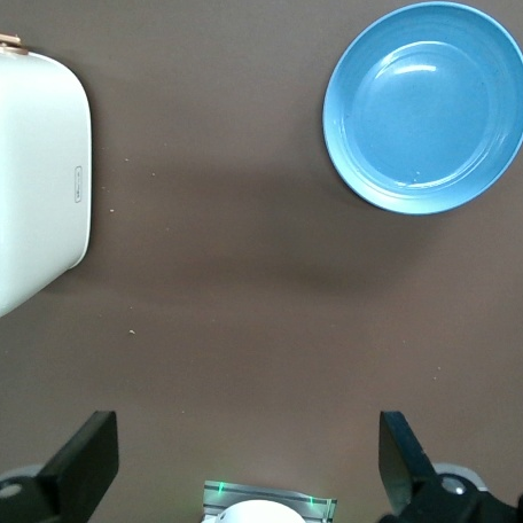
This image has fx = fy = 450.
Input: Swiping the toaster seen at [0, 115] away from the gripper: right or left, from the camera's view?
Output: left
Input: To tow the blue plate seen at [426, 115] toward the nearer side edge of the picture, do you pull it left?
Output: no
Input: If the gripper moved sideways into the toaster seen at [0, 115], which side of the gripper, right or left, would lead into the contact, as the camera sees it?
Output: left
